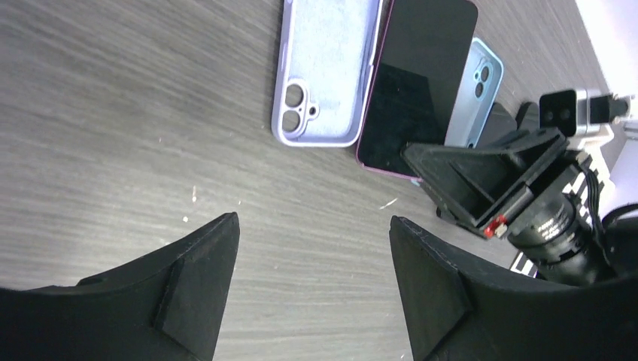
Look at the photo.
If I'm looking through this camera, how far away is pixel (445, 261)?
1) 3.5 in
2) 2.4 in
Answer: 1
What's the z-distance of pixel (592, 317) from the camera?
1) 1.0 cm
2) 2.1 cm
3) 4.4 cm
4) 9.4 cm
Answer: 3
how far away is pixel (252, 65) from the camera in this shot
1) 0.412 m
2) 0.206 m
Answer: 2
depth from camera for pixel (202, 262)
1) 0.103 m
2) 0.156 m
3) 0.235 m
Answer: 1
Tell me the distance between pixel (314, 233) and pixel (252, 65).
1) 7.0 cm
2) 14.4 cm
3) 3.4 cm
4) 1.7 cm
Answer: 2
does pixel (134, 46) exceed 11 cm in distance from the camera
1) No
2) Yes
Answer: 2
